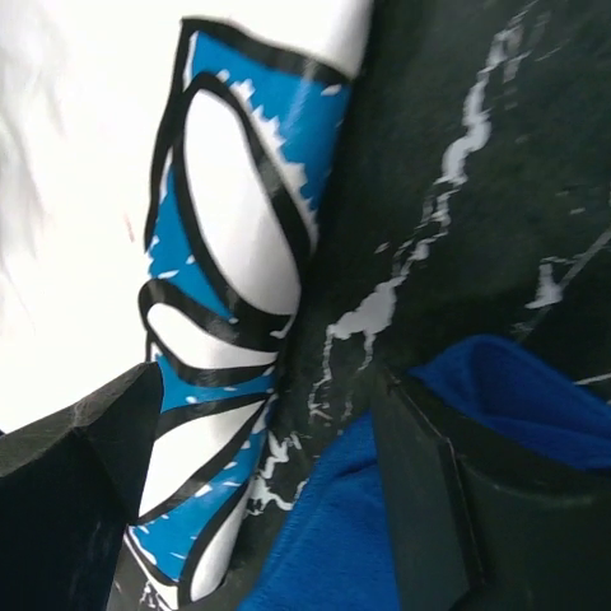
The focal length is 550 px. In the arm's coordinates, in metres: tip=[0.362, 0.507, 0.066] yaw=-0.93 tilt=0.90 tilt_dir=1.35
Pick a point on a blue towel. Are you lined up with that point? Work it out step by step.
Blue towel: at (329, 569)
Where the gripper would land if lowered straight down: (343, 342)
Offset right in the image ≈ 0.003 m
Offset up in the image ≈ -0.077 m
Image right, in the arm's axes = (cos(yaw), sin(yaw)) = (cos(-0.93), sin(-0.93)) = (0.598, -0.802)
Image up, in the arm's axes = (-sin(yaw), cos(yaw)) = (0.802, 0.598)
Move = offset right × image right + offset up × image up = 0.003 × (0.598, -0.802) + (-0.077) × (0.802, 0.598) = (-0.060, -0.048) m
Goal = tip + move = (0.362, 0.507) + (-0.060, -0.048) = (0.302, 0.459) m
Length of the move = √((-0.060)² + (-0.048)²) = 0.077 m
Lined up (within 0.02 m)? 0.077 ≥ 0.02, so no
